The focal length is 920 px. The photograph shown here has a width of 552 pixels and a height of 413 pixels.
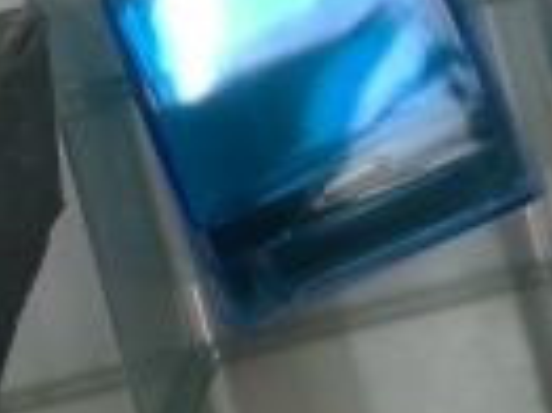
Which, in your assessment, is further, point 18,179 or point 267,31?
point 267,31

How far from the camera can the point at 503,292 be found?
0.160 meters

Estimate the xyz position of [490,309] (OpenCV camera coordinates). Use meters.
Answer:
(0.037, 0.017, 0.160)

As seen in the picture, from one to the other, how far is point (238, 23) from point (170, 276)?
5.0 centimetres

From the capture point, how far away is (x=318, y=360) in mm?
164

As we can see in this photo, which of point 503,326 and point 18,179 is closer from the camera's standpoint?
point 18,179

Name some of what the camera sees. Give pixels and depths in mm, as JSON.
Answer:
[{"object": "small translucent blue rounded case", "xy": [318, 90], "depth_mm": 134}]

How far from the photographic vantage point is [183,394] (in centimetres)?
16.6

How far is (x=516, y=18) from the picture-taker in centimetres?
14.5

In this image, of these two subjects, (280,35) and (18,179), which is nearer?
(18,179)

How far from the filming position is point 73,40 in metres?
0.158

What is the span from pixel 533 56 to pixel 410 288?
0.147ft

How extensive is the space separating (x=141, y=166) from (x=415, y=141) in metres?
0.051

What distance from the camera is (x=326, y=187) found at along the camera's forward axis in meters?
0.136

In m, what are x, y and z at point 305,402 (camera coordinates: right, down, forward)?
(0.005, 0.033, 0.165)

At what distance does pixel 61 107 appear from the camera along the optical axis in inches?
6.21

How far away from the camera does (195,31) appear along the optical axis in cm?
13.4
